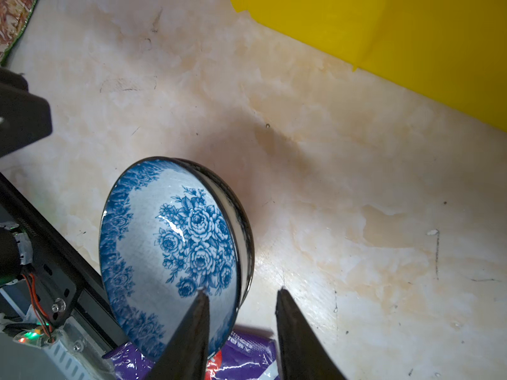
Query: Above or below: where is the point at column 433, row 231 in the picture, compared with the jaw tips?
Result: above
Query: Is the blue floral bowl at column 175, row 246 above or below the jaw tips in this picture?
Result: above
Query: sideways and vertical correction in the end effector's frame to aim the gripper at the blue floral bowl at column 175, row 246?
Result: left by 5.5 cm; down by 4.2 cm
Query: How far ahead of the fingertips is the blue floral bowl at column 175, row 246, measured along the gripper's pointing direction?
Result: 7.9 cm
